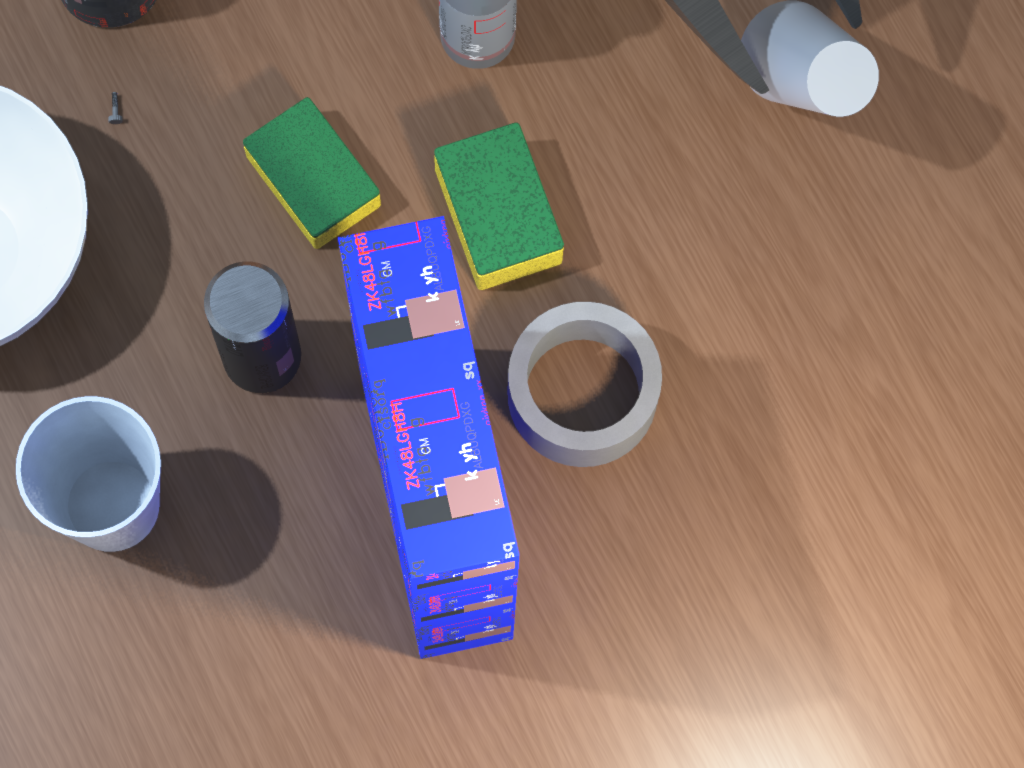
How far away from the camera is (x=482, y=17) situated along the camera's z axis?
179.3 centimetres

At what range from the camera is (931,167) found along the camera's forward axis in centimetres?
186.6

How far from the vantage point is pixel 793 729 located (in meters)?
1.766

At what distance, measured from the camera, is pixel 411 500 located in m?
1.513

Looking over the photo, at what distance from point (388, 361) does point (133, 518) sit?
0.241 m

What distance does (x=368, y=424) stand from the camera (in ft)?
5.954

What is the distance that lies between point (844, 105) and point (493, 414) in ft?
1.016

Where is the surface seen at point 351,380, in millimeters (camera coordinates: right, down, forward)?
(-108, -2, 1823)

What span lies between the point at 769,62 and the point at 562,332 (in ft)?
0.736

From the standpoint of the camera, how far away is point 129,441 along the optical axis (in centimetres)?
175.3

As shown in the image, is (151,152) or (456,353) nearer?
(456,353)

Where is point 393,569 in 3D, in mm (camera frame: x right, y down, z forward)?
(-78, 122, 1790)

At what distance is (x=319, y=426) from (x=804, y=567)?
0.336 meters

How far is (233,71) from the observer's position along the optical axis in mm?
1878

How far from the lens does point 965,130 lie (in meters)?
1.873

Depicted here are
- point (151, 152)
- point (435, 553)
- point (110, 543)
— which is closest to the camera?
point (435, 553)

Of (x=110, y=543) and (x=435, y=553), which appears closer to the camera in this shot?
(x=435, y=553)
